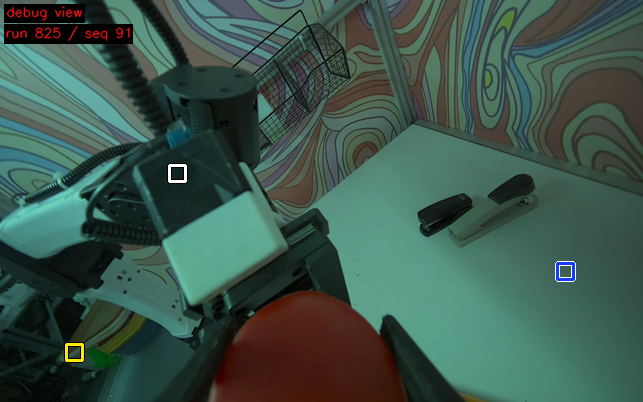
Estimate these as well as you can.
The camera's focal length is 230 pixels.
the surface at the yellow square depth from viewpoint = 63.8 cm
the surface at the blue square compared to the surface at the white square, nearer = the surface at the white square
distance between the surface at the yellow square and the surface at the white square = 93.6 cm
